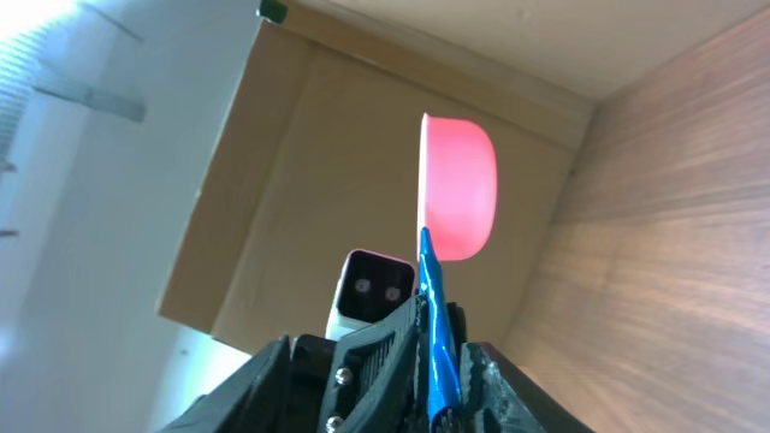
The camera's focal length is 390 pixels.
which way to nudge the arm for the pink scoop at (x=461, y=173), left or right right
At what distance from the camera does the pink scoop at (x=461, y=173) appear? 15.7 centimetres
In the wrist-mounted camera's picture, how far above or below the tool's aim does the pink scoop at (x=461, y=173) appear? up by 2.1 centimetres
